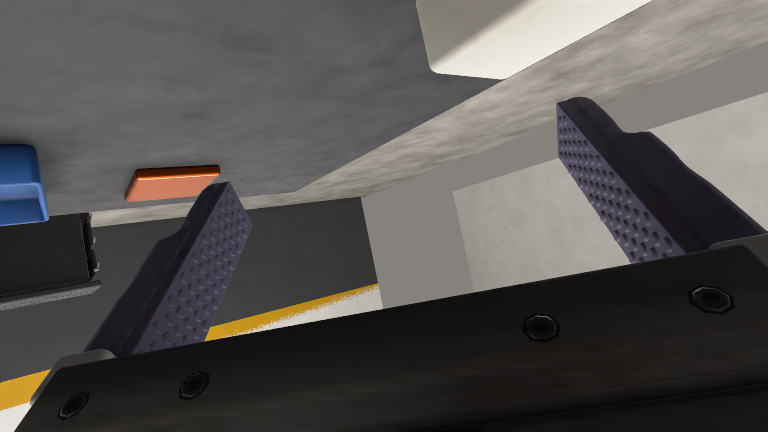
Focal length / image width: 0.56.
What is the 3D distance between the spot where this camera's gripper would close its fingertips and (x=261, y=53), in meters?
0.143

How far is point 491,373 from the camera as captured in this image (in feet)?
0.179

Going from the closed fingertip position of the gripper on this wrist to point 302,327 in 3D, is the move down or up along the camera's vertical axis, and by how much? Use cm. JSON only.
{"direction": "down", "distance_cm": 3.4}

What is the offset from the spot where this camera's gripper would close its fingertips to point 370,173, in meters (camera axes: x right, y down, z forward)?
(-0.164, -0.494, 5.149)

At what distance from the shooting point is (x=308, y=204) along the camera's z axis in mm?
6720

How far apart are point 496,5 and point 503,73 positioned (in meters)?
0.051

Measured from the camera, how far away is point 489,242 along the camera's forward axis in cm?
902.9

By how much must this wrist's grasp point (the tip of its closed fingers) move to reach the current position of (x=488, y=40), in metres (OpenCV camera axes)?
(0.036, -0.048, 0.009)

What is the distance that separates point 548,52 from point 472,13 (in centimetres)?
4.4

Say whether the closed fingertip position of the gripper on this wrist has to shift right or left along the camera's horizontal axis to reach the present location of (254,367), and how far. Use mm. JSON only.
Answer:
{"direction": "left", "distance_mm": 21}

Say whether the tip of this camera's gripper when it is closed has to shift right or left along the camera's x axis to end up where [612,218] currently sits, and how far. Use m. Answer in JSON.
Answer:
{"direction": "right", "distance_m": 0.055}

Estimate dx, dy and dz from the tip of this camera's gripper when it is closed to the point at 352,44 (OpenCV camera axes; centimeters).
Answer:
(-2.1, -8.5, 10.9)

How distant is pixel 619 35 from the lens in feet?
8.162

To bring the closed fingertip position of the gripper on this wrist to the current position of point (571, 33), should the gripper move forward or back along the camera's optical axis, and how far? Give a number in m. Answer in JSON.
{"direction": "forward", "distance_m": 0.018}

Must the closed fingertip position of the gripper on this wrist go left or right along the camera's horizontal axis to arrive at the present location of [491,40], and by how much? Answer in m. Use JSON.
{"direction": "right", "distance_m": 0.037}

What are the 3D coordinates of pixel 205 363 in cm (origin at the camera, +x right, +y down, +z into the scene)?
(-2.8, 2.3, 6.8)

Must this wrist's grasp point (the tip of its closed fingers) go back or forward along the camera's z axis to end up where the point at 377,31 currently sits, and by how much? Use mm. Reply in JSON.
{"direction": "forward", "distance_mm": 100}

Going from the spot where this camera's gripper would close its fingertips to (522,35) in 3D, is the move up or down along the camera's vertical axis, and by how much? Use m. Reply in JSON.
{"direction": "up", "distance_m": 0.050}

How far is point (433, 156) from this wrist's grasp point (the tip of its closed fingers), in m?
4.960

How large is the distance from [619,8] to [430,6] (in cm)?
6.9
